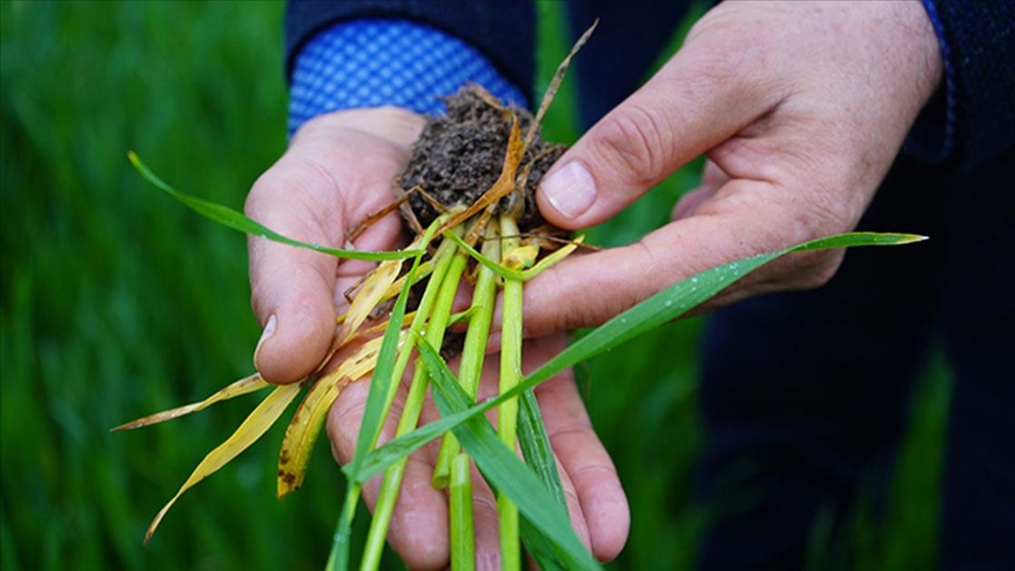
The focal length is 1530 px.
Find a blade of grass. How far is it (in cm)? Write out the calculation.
Location: (614, 336)
Endpoints: (347, 472), (925, 237)
Span in pixels = √((925 − 347)² + (472 − 237)²) = 624 px
Actual span ≈ 16.5 cm
Distance from the camera = focal length × actual span / span in pixels = 1530 × 16.5 / 624 = 40.5 cm
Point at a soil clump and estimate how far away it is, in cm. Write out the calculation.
Location: (474, 158)
Endpoints: (405, 167), (564, 147)
Span in pixels = √((564 − 405)² + (167 − 147)²) = 160 px
Actual span ≈ 5.3 cm
Distance from the camera = focal length × actual span / span in pixels = 1530 × 5.3 / 160 = 50.7 cm
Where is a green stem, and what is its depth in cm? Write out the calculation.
Location: (471, 348)
Endpoints: (438, 489), (495, 228)
Span in pixels = √((495 − 438)² + (489 − 228)²) = 267 px
Actual span ≈ 7.7 cm
Distance from the camera = focal length × actual span / span in pixels = 1530 × 7.7 / 267 = 44.1 cm
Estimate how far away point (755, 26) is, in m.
0.484
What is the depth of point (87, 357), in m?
0.653
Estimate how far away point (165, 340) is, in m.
0.686
